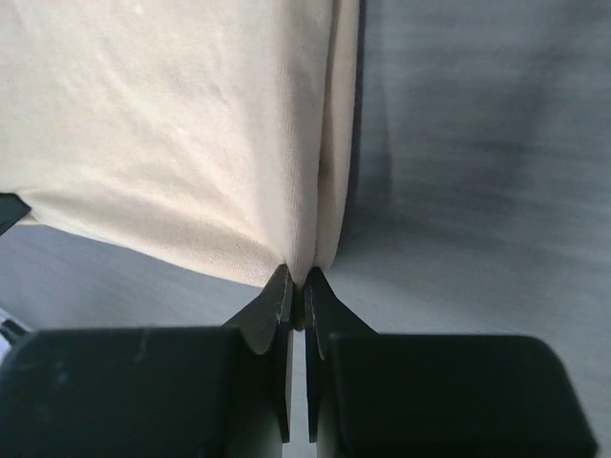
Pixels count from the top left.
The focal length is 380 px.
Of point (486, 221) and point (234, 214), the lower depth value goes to point (486, 221).
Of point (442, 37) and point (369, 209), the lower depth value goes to point (442, 37).
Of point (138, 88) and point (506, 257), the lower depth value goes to point (506, 257).
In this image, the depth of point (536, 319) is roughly 119 mm.
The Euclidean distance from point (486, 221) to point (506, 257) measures 13 mm.
